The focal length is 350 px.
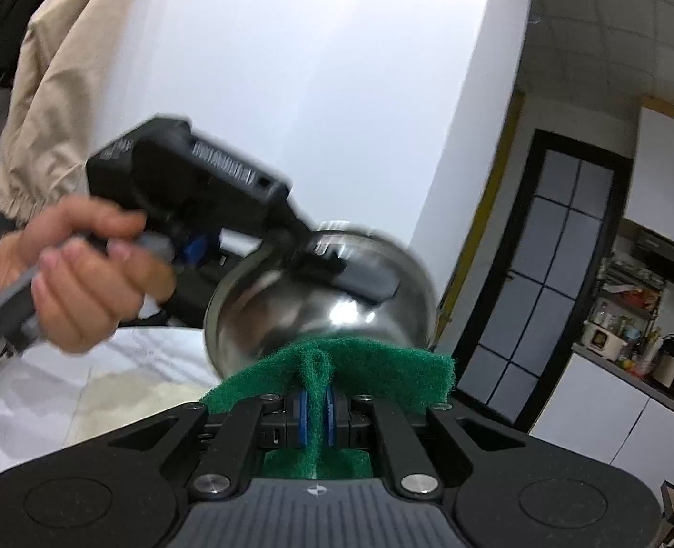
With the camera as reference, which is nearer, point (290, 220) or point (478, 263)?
point (290, 220)

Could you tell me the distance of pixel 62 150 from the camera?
397 millimetres

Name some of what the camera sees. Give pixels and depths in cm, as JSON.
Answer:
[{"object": "beige sleeve", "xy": [50, 94], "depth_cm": 34.0}, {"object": "bowl", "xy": [322, 308], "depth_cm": 16.7}, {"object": "dark glazed door", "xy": [555, 260], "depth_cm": 185.9}, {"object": "marble table", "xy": [84, 370], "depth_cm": 23.5}]

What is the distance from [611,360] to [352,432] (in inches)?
69.11

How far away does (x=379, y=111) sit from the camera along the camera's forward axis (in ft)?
2.27

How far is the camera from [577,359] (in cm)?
128.8

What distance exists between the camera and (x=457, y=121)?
61.8 centimetres

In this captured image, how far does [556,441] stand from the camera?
1294 millimetres

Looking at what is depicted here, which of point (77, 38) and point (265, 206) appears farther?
point (77, 38)

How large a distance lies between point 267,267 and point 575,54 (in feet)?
7.04

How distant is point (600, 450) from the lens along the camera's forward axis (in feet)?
3.70

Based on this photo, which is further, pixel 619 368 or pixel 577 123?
pixel 577 123

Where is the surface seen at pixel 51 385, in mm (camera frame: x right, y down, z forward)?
(-222, 84, 198)

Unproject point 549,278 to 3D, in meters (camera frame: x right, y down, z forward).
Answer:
(1.295, 0.007, 1.876)

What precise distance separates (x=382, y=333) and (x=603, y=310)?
2.00 metres

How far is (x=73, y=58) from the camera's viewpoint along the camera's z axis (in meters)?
0.34

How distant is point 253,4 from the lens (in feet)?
2.09
